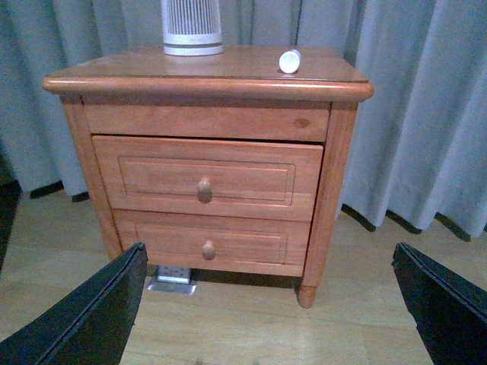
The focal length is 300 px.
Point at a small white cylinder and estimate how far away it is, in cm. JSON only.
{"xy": [290, 61], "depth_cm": 43.4}
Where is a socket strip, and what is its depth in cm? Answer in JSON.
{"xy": [173, 272], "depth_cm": 71.5}
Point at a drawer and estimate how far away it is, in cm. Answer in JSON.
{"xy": [205, 179], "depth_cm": 50.9}
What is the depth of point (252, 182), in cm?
50.5
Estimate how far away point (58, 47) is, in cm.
81.0
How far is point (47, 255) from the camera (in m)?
0.817
